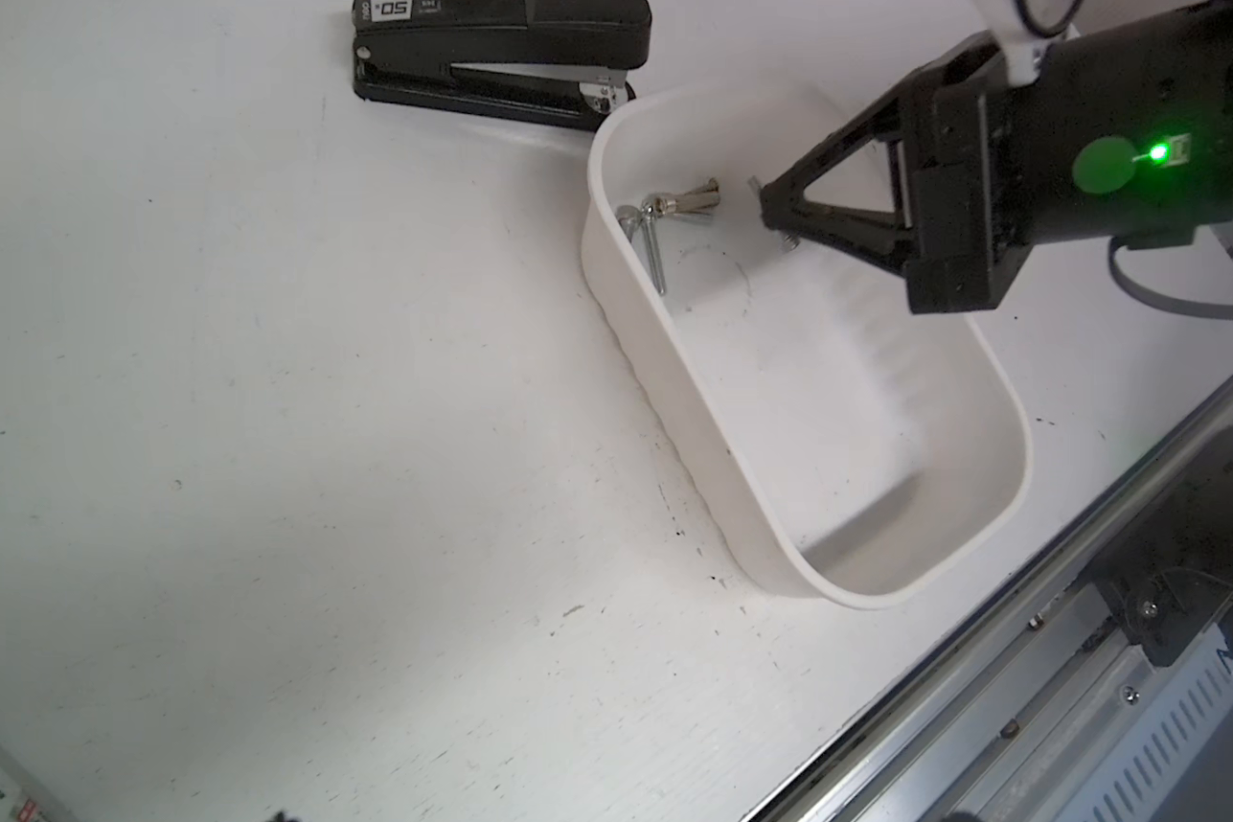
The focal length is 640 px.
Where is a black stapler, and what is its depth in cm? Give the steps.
Location: (445, 48)
Edge pixels: (355, 34), (644, 62)
Size in pixels = sqrt((644 - 355)**2 + (62 - 34)**2) = 290 px
Physical size ~ 14.3 cm
Distance from the camera = focal length * physical size / size in pixels = 640 * 14.3 / 290 = 31.6 cm
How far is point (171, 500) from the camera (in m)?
0.26
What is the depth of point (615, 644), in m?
0.30
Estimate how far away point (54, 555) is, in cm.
24.5
